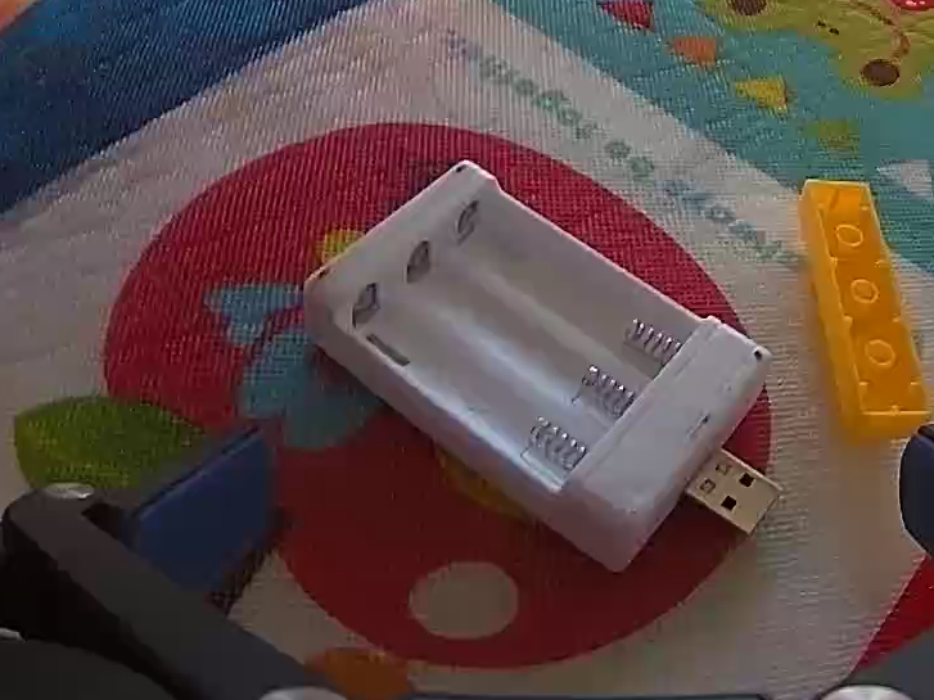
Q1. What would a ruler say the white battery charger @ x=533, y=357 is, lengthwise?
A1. 0.092m

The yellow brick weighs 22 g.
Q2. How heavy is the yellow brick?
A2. The yellow brick weighs 22 g.

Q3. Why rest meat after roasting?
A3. Resting lets the juices settle so the meat stays moist when it's cut.

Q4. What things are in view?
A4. Battery charger, yellow brick, patterned mat, gripper

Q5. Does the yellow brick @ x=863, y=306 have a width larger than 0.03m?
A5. No

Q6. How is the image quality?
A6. Somewhat soft and grainy

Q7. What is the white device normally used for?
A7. Charging batteries

